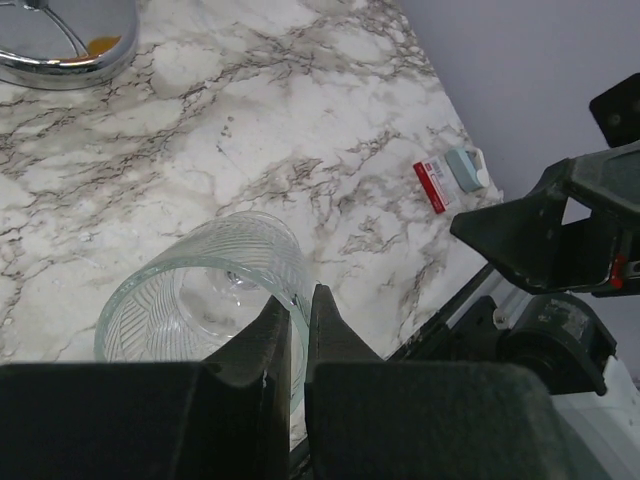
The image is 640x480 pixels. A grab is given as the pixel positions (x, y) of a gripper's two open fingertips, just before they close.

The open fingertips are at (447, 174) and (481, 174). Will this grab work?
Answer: Yes

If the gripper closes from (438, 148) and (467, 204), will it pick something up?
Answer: No

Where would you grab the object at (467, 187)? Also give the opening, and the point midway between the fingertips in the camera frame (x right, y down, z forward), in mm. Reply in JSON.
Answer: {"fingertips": [[449, 144], [477, 199]], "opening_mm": 86, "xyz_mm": [195, -102, 545]}

